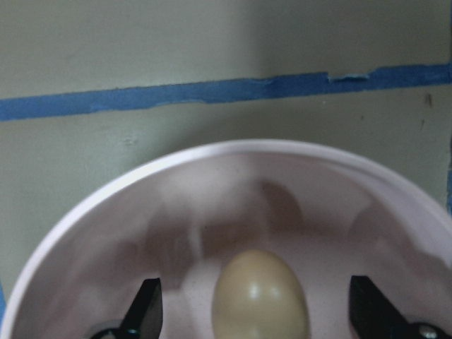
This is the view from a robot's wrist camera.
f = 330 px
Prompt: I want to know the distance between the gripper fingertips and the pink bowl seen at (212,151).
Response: 70 mm from the fingertips.

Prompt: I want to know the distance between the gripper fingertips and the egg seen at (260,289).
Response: 9 mm from the fingertips.

